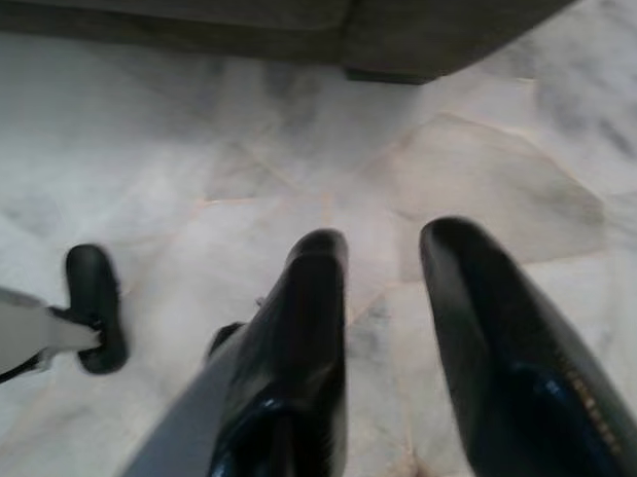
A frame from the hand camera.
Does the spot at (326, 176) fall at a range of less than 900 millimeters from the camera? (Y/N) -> Y
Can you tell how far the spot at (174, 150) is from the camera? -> roughly 614 millimeters
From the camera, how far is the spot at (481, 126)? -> roughly 660 millimeters
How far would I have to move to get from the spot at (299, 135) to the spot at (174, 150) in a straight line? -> roughly 189 millimeters
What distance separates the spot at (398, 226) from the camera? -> roughly 646 millimeters
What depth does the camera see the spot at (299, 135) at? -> roughly 634 millimeters
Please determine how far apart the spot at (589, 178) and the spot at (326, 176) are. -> roughly 438 millimeters
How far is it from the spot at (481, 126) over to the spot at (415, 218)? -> roughly 184 millimeters
